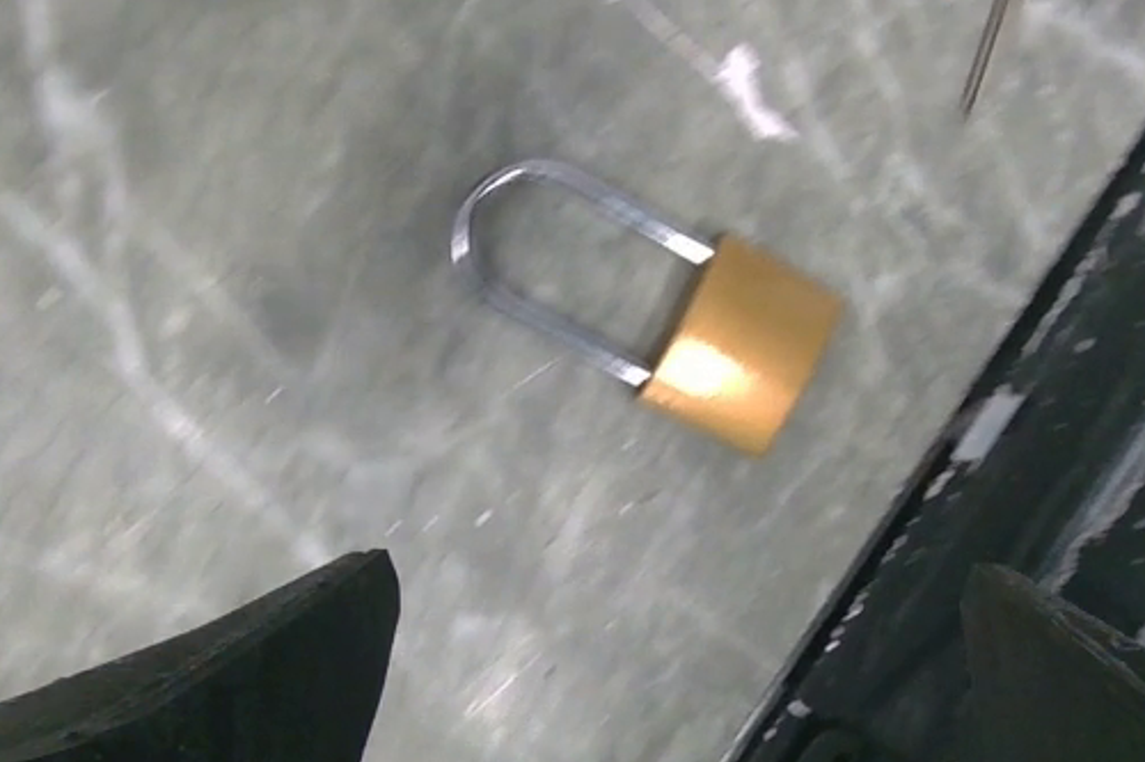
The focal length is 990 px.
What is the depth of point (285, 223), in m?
0.264
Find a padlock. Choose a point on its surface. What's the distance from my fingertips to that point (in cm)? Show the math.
Where the fingertips would meet: pixel (678, 582), depth ≈ 14.9 cm
Padlock: pixel (724, 381), depth ≈ 29.8 cm
Ahead = object depth - fingertip depth = 29.8 - 14.9 = 14.9 cm
Right of the fingertips ≈ 0.8 cm
Down from the fingertips ≈ -4.3 cm
Total distance = √(ahead² + right² + down²) = √(14.9² + 0.8² + (-4.3)²) = 15.5 cm
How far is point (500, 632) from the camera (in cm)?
31.0
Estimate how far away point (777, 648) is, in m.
0.344
